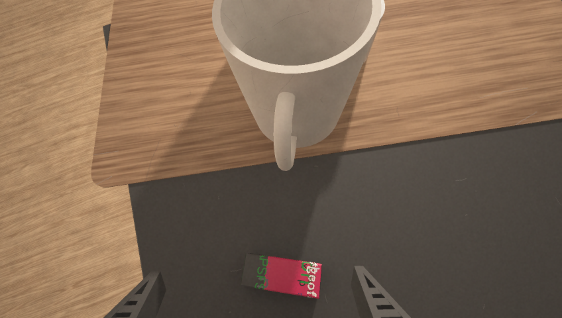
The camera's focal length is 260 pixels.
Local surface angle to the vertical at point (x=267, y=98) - 3°
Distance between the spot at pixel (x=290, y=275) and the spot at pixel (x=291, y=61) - 18.2 cm
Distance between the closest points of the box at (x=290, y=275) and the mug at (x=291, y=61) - 6.4 cm
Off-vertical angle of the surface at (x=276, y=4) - 3°
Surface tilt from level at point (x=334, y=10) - 87°
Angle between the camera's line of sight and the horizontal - 69°
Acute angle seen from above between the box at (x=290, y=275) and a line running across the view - 8°
